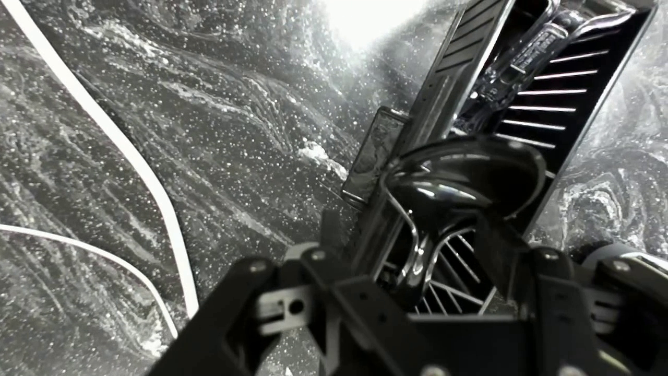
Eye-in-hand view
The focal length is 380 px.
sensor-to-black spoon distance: 15.5 centimeters
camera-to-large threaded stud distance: not visible
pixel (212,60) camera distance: 27.9 centimeters
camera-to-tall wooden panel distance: tall wooden panel not found
